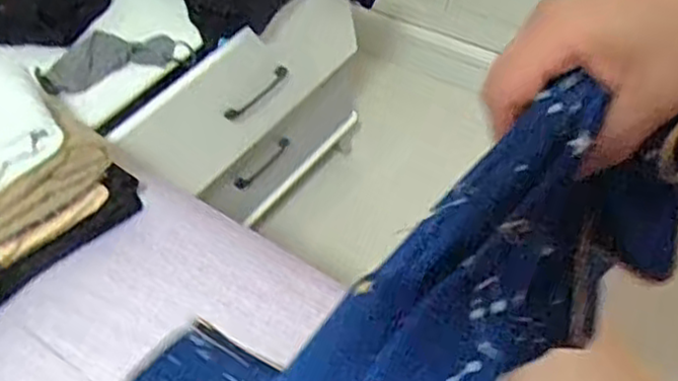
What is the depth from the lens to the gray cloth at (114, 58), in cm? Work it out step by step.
Opposite edges: (40, 84), (184, 41)
True span across the line of sight ~ 20.0 cm
Span in the image = sqrt((184 - 40)**2 + (84 - 41)**2) = 150 px
Focal length ~ 740 px
Distance = focal length * true span / span in the image = 740 * 20.0 / 150 = 98.7 cm
